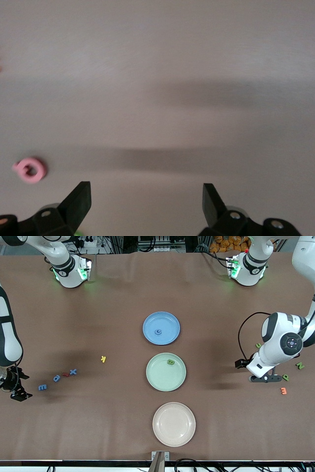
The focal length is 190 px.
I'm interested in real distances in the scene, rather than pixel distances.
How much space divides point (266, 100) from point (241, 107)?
3.0 cm

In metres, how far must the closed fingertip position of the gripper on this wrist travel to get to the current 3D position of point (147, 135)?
0.083

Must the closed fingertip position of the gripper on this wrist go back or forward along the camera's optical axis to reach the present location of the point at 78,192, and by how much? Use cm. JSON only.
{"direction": "back", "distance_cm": 3.2}

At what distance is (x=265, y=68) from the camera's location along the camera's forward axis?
21.6cm

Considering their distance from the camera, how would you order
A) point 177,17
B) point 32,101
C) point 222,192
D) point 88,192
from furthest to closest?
point 222,192
point 32,101
point 177,17
point 88,192

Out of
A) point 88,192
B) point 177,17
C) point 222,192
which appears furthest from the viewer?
point 222,192

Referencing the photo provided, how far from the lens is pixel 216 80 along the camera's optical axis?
0.219m

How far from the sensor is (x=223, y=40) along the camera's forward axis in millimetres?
210

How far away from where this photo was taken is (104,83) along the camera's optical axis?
22.2cm

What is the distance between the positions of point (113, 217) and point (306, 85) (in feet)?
0.967

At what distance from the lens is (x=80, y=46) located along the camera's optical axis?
8.39 inches

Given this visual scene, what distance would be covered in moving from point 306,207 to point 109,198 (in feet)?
0.868

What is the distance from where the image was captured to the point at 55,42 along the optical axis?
213 millimetres

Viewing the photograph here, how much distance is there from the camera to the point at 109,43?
21.2 centimetres

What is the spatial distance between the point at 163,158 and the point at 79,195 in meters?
0.125

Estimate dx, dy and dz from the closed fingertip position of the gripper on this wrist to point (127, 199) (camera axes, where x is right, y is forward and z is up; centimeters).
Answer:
(-3.2, 9.0, -4.4)

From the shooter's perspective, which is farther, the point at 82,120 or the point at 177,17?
the point at 82,120

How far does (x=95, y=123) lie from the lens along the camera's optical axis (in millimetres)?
232

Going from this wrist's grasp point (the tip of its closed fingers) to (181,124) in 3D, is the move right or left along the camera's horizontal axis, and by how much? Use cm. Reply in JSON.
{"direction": "right", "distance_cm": 3.7}

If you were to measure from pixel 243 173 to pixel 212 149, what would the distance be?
53mm

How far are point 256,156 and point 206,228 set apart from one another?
0.592 ft

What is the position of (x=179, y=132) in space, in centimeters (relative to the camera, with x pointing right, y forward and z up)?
(2.4, 23.3, -1.5)

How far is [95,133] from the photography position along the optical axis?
235mm

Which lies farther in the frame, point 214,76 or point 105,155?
point 105,155

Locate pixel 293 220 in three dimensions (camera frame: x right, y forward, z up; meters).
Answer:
(0.183, 0.258, -0.136)

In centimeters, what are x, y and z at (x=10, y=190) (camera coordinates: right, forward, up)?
(-19.9, 25.4, -9.4)

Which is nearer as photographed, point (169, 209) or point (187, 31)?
point (187, 31)
